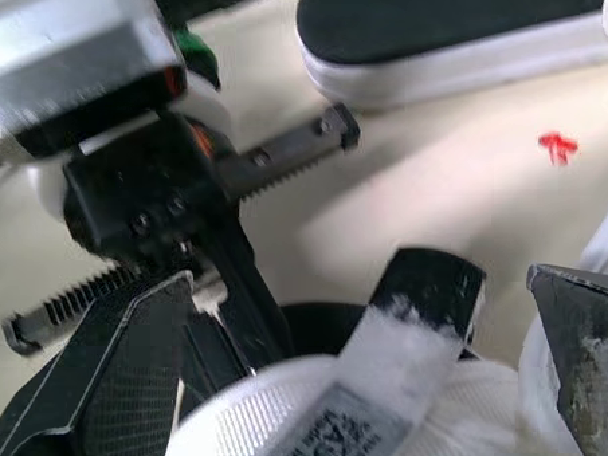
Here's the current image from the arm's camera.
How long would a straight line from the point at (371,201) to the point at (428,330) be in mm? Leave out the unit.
91
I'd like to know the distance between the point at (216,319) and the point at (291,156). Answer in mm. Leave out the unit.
50
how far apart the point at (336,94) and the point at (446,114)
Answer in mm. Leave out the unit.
46
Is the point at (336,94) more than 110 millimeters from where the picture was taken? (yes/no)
Yes
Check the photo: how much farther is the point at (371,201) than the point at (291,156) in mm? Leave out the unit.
40
